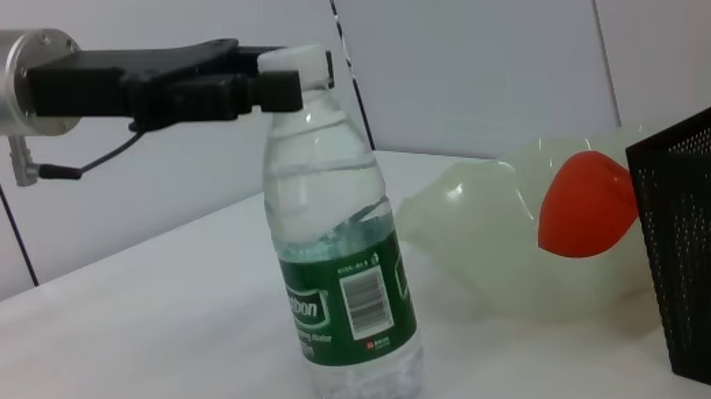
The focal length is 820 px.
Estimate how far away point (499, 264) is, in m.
0.471
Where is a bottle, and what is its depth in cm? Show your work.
Pixel: (327, 206)
Edge pixels: (274, 245), (391, 216)
Span in the image = sqrt((391 - 274)^2 + (245 - 216)^2) = 121 px
Real span ≈ 5.8 cm
Distance = focal length * real span / span in the image = 820 * 5.8 / 121 = 39.3 cm
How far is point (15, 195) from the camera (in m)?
0.836
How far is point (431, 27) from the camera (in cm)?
84.3
